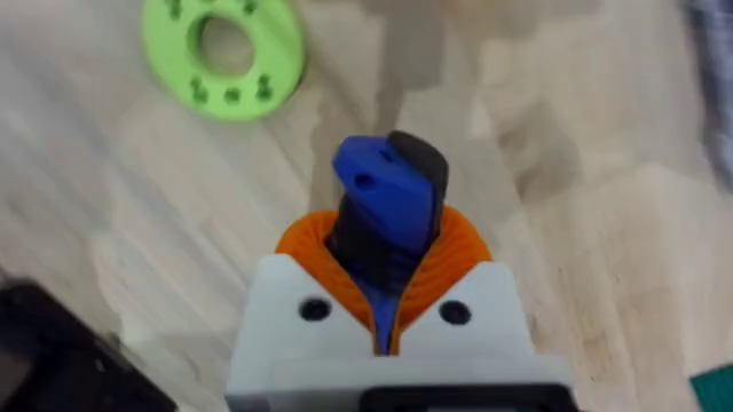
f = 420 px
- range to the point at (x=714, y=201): 35.6cm
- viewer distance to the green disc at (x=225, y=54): 25.8cm
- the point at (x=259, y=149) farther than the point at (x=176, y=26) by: 6.5cm
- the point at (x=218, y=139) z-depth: 29.4cm
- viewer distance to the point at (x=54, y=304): 35.8cm
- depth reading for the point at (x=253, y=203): 31.9cm
